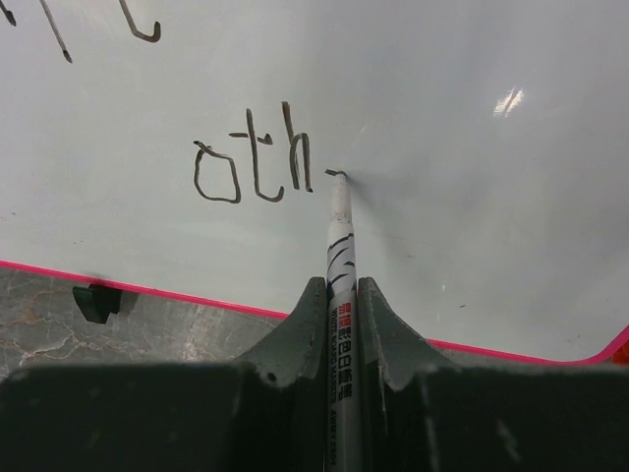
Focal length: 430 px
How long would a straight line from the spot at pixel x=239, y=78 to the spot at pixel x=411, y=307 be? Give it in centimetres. 14.4
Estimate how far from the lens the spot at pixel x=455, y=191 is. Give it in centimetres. 16.6
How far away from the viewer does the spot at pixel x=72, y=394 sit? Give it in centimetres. 3.3
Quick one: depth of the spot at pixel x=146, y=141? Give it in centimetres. 18.8
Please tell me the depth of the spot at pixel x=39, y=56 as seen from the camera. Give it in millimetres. 170
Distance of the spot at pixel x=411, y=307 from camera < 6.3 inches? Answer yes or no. no
